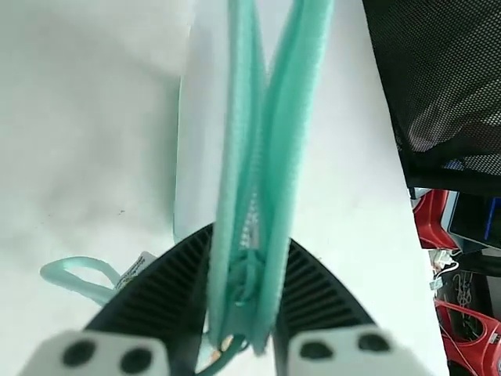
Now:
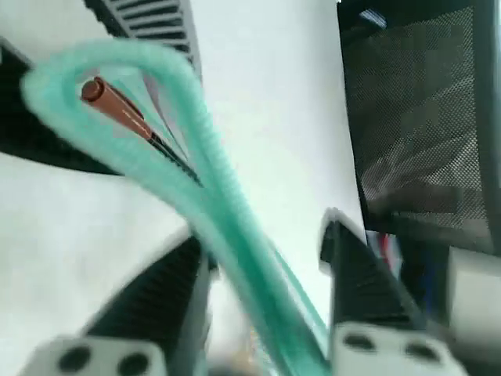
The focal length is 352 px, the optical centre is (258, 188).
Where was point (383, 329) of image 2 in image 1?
on the gripper
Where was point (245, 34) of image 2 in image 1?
out of view
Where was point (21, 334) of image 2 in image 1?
[12, 324]
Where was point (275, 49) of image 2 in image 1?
out of view
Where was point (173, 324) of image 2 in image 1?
on the gripper
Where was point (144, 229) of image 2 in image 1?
[122, 196]
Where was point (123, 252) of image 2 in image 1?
[104, 224]
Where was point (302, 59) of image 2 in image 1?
out of view
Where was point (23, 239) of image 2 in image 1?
out of view
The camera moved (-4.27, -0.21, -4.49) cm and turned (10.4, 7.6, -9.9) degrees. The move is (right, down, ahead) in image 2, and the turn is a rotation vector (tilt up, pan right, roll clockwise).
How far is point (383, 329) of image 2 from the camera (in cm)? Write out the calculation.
Match in image 1: it moves with the camera, so can't triangulate
Depth by eye ~ 8.4 cm
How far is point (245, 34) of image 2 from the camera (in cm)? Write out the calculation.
Match in image 1: out of view, so can't triangulate
Depth by eye ~ 36.5 cm
